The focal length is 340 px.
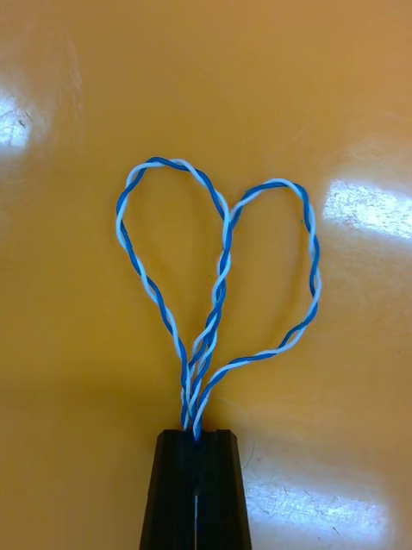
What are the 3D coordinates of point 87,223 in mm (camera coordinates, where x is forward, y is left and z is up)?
(87, 31, 13)

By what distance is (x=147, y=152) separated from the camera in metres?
0.09

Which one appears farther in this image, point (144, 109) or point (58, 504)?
point (58, 504)

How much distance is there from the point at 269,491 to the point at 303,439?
0.069 feet

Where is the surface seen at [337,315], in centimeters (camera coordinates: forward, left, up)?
(9.7, -3.7, -1.1)

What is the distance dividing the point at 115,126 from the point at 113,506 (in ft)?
0.37

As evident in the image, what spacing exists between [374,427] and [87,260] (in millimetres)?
99

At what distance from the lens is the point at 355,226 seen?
92mm

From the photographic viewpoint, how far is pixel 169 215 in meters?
0.09

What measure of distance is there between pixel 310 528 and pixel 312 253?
0.09 m

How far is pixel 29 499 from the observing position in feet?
0.34

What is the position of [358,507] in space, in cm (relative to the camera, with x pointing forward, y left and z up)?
(11.0, -4.9, -7.5)

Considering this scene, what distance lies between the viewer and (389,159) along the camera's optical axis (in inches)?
3.51

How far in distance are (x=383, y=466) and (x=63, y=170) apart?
0.13 m

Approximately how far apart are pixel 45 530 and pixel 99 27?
0.14 m

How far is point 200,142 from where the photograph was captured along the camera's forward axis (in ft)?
0.28

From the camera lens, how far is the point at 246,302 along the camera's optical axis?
9.4cm

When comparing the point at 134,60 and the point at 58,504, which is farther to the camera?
the point at 58,504

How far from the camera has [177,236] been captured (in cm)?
8.9

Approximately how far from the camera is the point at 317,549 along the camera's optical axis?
0.11 metres
